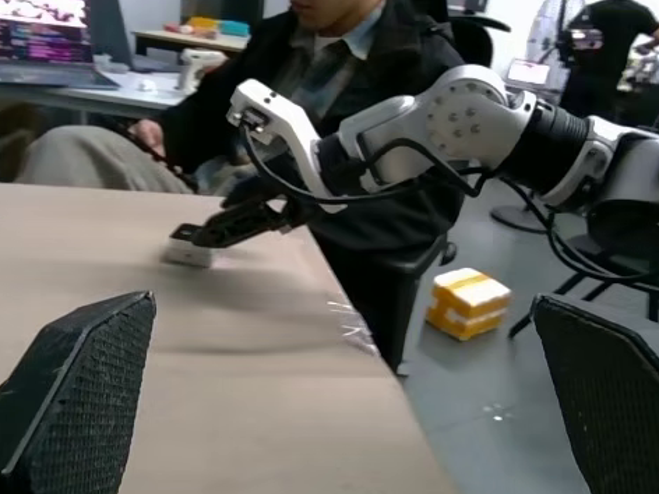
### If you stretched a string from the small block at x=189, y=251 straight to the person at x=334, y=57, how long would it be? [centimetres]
It comes to 58.5 cm.

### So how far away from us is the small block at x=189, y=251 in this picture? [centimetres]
It's about 46.4 cm away.

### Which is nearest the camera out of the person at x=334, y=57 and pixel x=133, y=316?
Looks like pixel x=133, y=316.

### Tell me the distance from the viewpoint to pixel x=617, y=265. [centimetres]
I'd say 42.2 cm.

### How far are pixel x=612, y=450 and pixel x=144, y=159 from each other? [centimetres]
Somewhere around 81.1 cm.

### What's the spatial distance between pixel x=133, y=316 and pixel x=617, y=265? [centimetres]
41.3 cm

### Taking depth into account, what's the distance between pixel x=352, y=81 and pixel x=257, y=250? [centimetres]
Looks like 50.3 cm.

